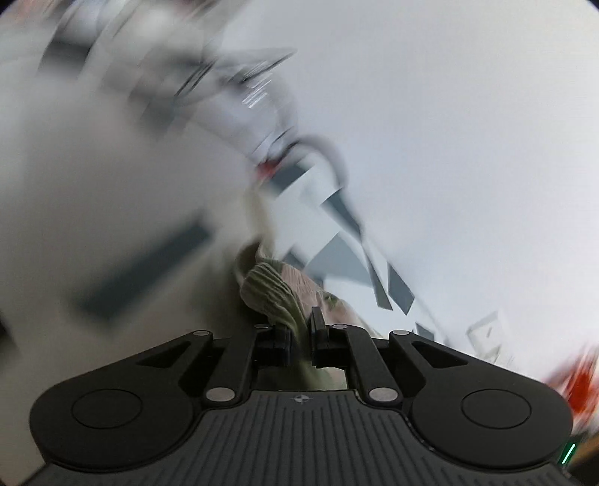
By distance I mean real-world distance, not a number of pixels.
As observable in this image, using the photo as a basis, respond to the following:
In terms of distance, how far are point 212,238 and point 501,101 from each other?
561 millimetres

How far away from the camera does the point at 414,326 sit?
0.483 metres

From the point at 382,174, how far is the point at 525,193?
1.068 feet

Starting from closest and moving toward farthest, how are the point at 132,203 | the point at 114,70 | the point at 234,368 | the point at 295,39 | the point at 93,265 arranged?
1. the point at 234,368
2. the point at 93,265
3. the point at 132,203
4. the point at 114,70
5. the point at 295,39

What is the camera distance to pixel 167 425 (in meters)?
0.045

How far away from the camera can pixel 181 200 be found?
218 mm

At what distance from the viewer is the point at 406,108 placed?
45.6 centimetres

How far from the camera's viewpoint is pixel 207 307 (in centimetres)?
18.9

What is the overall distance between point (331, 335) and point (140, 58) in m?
0.407

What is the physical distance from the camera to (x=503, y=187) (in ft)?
1.483

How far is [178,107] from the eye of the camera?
10.60 inches

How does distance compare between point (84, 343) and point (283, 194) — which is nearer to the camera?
point (84, 343)

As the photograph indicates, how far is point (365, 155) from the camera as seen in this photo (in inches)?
20.38

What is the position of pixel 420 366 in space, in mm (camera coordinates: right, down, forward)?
(34, 35, 70)

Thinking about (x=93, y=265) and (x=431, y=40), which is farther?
(x=431, y=40)

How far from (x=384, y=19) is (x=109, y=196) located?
1.764 ft

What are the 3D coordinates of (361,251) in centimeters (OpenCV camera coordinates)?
(10.4, 1.1, 47.7)
